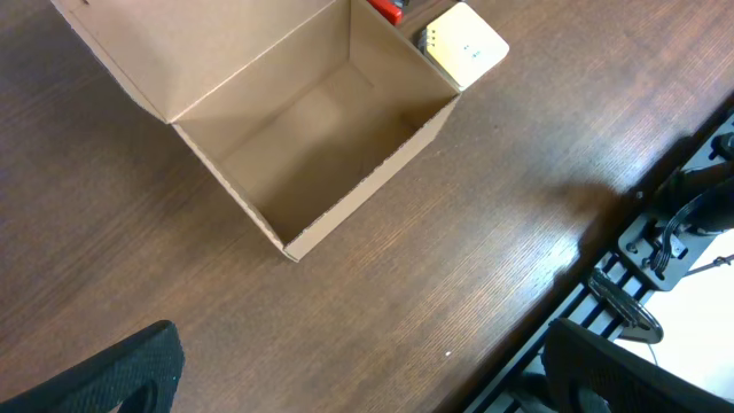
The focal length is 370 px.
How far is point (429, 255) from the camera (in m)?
0.377
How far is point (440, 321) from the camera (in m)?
0.365
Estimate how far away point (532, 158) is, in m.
0.407
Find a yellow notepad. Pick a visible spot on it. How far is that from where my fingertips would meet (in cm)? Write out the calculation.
Where the fingertips would meet: at (364, 339), depth ~ 9.5 cm
Yellow notepad: at (467, 47), depth ~ 41.5 cm
Forward = object depth - fingertip depth = 41.5 - 9.5 = 32.0 cm
Right of the fingertips ~ 11.2 cm
Down from the fingertips ~ -21.3 cm
Straight-line distance = sqrt(forward**2 + right**2 + down**2) = sqrt(32.0**2 + 11.2**2 + (-21.3)**2) = 40.0 cm
